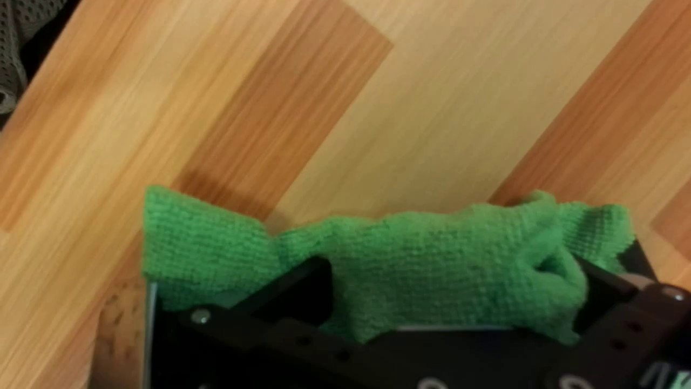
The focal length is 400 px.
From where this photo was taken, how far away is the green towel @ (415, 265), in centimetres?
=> 11.6 cm
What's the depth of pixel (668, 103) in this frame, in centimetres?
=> 13.5 cm
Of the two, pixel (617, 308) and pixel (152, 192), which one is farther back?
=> pixel (152, 192)
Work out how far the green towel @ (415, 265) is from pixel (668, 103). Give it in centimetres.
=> 10.5 cm
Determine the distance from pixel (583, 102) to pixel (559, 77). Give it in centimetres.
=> 1.3 cm
